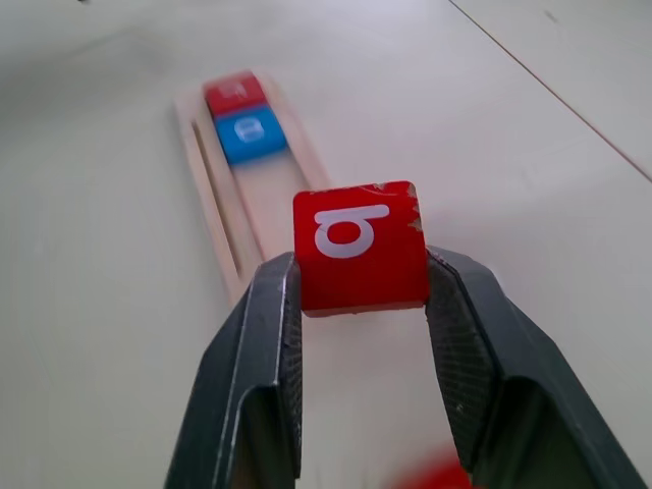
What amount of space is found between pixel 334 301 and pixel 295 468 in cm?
3.8

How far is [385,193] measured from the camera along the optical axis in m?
0.10

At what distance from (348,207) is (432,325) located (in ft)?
0.12

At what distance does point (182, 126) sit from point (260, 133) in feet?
0.16

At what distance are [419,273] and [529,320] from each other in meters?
0.03

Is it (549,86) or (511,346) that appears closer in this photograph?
(511,346)

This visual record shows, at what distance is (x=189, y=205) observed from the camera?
0.20 m

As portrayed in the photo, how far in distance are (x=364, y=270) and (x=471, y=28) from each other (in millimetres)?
247

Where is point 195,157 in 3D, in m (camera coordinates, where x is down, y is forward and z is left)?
(-0.046, 0.215, 0.068)

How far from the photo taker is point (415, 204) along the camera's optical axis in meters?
0.10

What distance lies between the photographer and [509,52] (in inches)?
9.64

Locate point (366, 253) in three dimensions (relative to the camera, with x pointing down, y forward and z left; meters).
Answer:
(0.002, 0.097, -0.011)

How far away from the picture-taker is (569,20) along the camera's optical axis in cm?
25.3

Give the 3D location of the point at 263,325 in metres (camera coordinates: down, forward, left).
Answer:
(0.014, 0.067, 0.010)

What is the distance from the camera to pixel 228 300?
0.547ft

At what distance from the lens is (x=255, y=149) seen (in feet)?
0.69

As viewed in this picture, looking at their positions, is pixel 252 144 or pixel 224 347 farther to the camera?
pixel 252 144

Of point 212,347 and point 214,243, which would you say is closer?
point 212,347

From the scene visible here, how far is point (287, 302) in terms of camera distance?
73 millimetres

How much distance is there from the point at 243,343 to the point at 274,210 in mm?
130

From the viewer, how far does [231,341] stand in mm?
66
